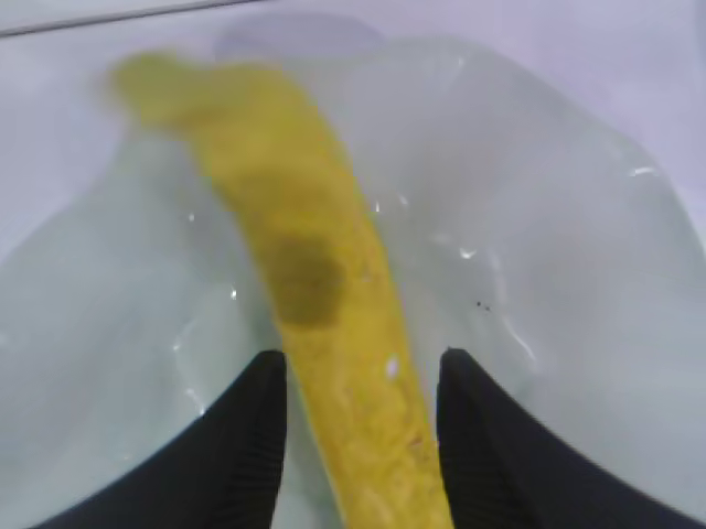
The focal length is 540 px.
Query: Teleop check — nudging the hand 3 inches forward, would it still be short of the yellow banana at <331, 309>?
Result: No.
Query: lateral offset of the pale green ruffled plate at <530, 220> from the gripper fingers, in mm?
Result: Around 64 millimeters to the right.
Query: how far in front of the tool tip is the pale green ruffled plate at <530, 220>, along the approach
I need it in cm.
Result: I'd say 9.6 centimeters.
